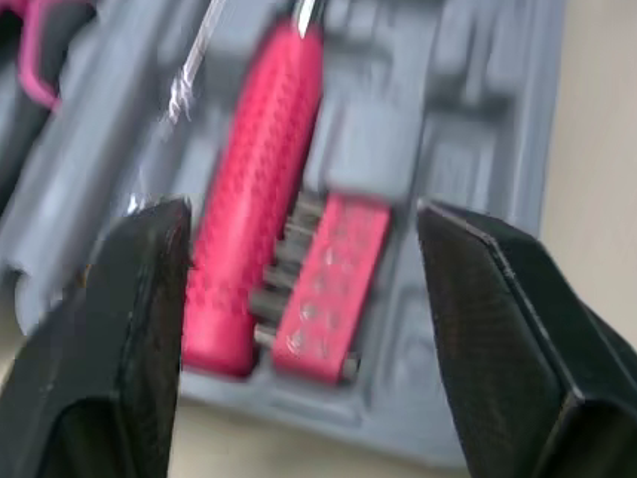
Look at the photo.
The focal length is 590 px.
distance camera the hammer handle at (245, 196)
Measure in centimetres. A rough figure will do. 16cm
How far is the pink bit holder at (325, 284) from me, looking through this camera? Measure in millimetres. 147mm
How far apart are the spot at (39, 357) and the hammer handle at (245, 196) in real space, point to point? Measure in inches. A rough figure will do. 4in
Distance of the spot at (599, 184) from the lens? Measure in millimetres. 163mm
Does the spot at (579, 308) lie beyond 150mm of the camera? no
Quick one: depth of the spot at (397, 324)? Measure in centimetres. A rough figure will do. 14cm
